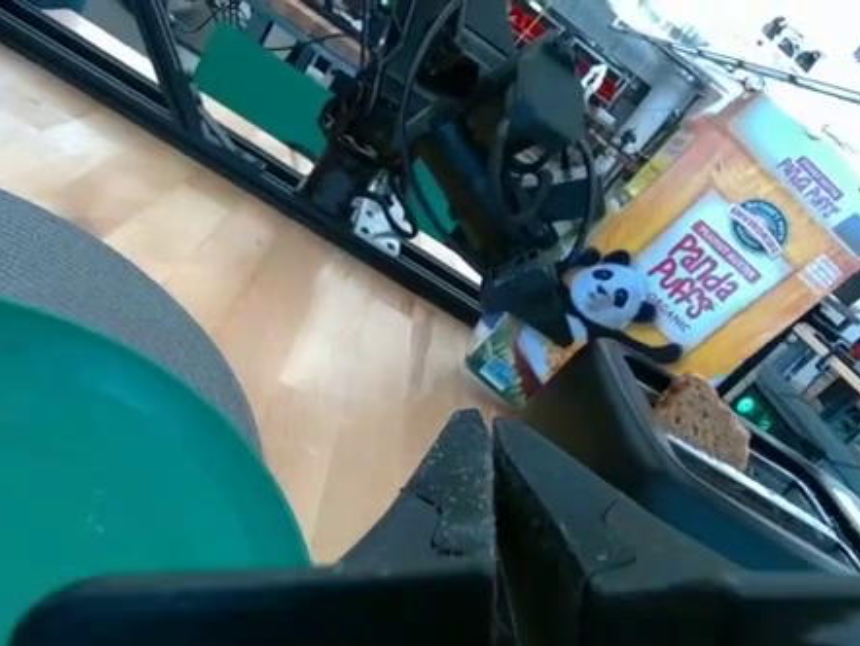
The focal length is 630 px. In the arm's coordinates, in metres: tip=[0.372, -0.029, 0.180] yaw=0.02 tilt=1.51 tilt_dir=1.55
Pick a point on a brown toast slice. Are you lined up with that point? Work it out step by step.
Brown toast slice: pixel (701, 413)
Where the gripper would land if lowered straight down: below the picture
Error right in the picture: about 0.158 m
Error up in the picture: about 0.180 m
Picture right, in the arm's axes = (cos(yaw), sin(yaw)) = (cos(0.02), sin(0.02)) = (1.000, 0.020)
Picture up, in the arm's axes = (-sin(yaw), cos(yaw)) = (-0.020, 1.000)
Move = error right * picture right + error up * picture up = 0.158 * (1.000, 0.020) + 0.180 * (-0.020, 1.000) = (0.154, 0.183) m
Goal = tip + move = (0.372, -0.029) + (0.154, 0.183) = (0.526, 0.154) m
Length of the move = sqrt(0.154^2 + 0.183^2) = 0.239 m
Lined up (within 0.02 m)? 0.239 >= 0.02, so no
